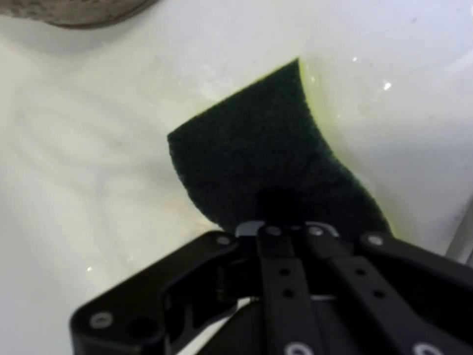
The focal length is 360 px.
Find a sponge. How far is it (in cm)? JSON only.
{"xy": [261, 171], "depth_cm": 16.1}
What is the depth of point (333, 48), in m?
0.16
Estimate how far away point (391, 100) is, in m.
0.15
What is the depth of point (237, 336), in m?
0.08
